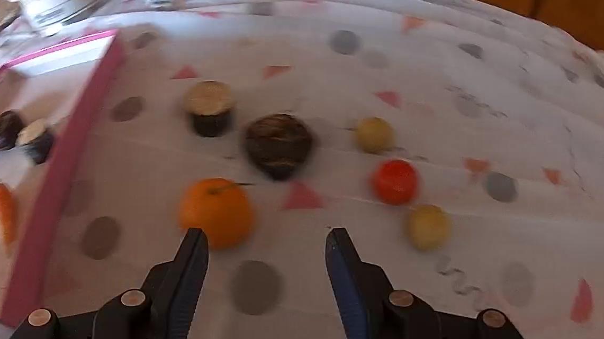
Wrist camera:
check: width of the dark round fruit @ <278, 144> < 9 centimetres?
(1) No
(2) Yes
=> (2)
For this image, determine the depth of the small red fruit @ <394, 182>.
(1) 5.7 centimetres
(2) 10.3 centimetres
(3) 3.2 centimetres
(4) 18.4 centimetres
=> (4)
